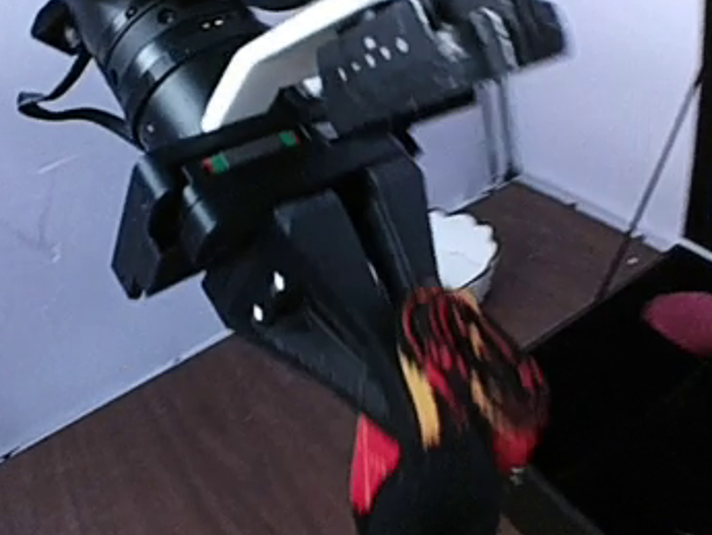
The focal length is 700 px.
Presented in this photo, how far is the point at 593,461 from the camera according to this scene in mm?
407

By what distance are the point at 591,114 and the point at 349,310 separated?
577 millimetres

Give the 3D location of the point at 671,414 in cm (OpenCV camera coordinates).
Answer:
(20.8, 9.6, 42.3)

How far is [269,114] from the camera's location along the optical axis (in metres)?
0.189

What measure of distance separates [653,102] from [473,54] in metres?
0.552

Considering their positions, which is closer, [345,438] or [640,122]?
[345,438]

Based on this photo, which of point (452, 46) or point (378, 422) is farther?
point (378, 422)

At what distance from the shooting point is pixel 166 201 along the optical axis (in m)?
0.171

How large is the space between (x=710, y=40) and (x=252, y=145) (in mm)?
388

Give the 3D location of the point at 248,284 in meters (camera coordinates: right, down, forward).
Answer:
(-0.031, 0.005, 0.198)

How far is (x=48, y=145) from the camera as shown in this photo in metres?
0.566

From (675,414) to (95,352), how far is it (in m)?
0.531

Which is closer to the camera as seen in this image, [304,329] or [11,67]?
[304,329]

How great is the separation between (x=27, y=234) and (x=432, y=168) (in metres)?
0.448

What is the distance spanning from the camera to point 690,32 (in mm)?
522

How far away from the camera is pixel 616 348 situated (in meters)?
0.486

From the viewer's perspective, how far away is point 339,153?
0.635 ft

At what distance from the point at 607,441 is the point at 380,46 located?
1.189ft

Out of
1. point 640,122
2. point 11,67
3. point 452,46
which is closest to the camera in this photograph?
point 452,46

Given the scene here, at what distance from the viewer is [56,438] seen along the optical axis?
1.961 feet

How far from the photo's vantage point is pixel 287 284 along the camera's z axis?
0.189m

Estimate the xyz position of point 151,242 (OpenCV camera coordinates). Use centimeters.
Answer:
(-5.4, -0.7, 18.1)

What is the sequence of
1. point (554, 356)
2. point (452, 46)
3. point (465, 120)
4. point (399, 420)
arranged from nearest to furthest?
1. point (452, 46)
2. point (399, 420)
3. point (554, 356)
4. point (465, 120)
